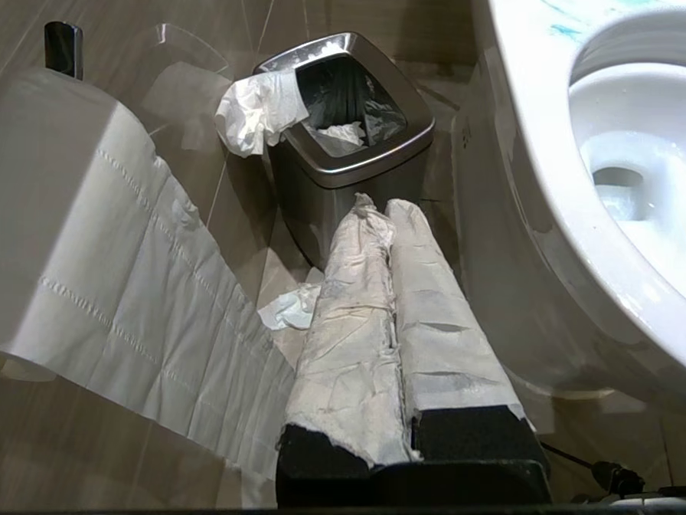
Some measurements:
**Question:** open gripper how much for the tissue at <262, 107>? Answer in meters. A rough figure will do. Reply in plain English.
**Answer:** The tissue at <262, 107> is approximately 0.11 metres in width.

**Question:** Need to know the nearer one: the tissue at <262, 107> or the toilet roll at <52, 267>. Reply in plain English.
**Answer:** In this photo, of the tissue at <262, 107> and the toilet roll at <52, 267>, the one closer to the camera is the toilet roll.

